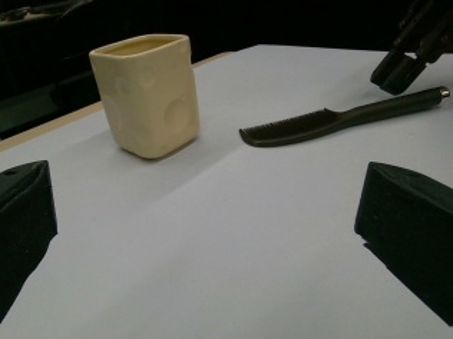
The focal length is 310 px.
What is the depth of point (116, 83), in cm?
29.3
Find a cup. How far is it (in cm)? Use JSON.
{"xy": [148, 93], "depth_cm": 28.8}
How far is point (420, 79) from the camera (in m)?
0.43
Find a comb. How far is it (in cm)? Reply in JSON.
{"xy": [340, 120], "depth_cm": 33.3}
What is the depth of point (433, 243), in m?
0.07
